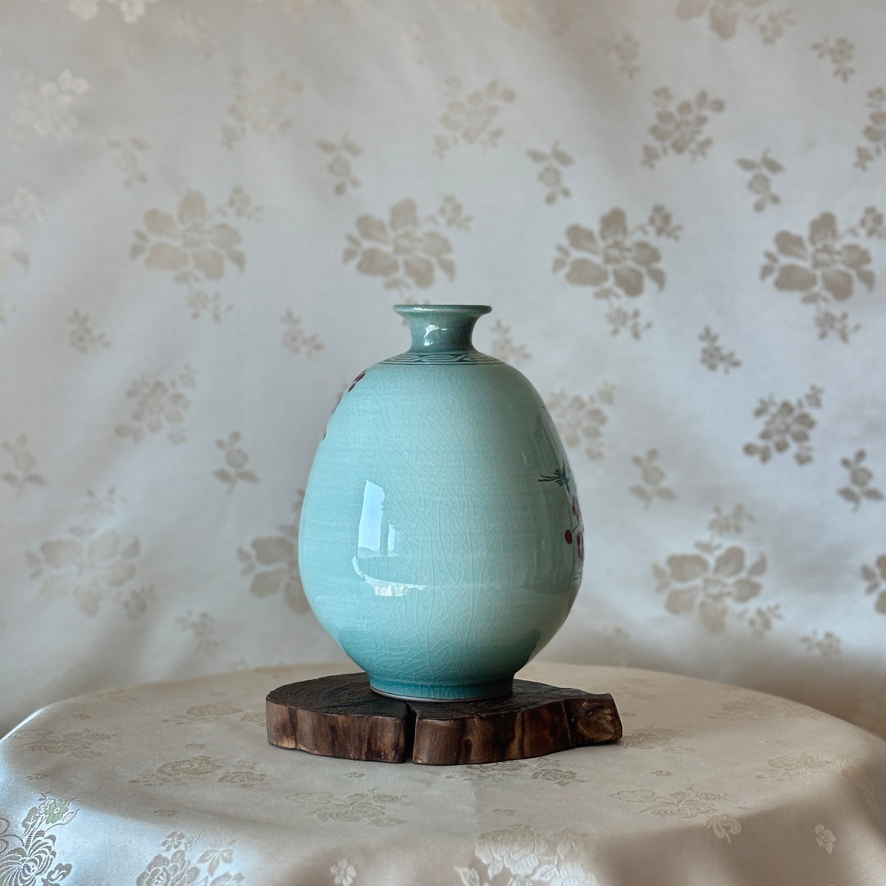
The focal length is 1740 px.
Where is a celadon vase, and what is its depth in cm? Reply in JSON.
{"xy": [440, 518], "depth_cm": 103.2}
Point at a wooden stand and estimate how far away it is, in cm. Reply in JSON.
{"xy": [436, 723], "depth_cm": 103.1}
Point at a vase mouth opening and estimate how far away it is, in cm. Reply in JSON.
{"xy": [443, 309], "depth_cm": 107.6}
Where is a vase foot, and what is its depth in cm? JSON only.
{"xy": [442, 691], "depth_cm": 107.2}
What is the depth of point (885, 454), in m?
1.606
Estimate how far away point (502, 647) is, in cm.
105.4
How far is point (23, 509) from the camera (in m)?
1.586
